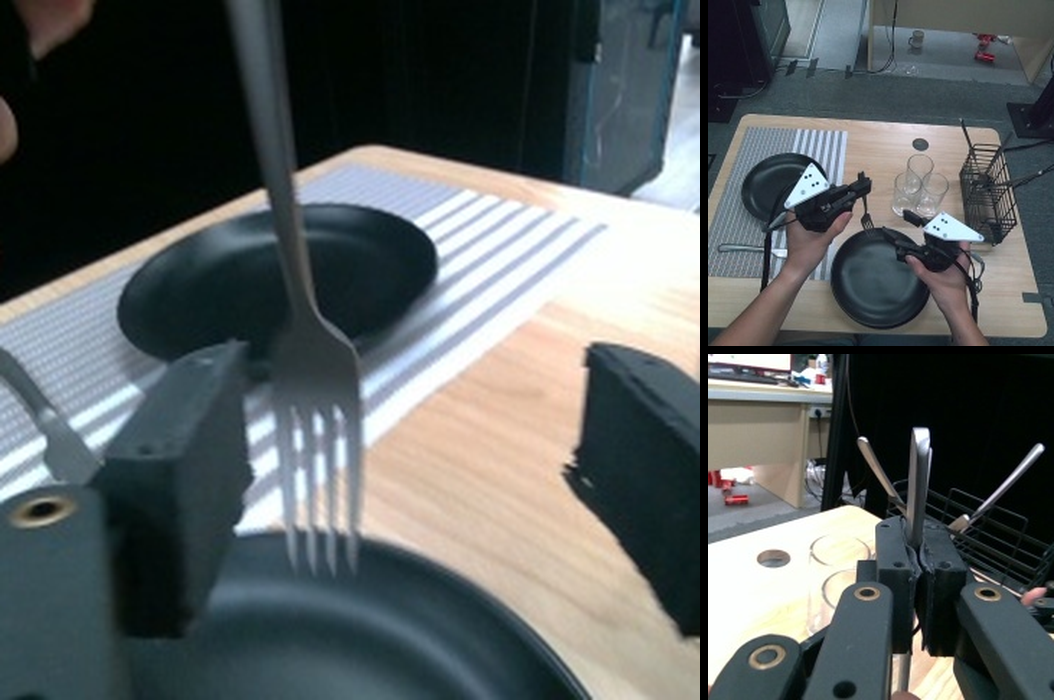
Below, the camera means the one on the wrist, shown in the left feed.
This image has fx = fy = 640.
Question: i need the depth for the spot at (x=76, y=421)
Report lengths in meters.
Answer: 0.362 meters

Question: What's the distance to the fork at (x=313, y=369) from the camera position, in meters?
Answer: 0.161 meters

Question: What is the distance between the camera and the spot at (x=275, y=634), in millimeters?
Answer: 222 millimeters

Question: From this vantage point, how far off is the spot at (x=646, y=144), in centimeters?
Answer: 183.3 centimeters

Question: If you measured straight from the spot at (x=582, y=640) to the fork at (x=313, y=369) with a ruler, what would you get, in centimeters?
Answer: 15.0 centimeters

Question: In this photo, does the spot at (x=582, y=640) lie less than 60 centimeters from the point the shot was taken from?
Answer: yes

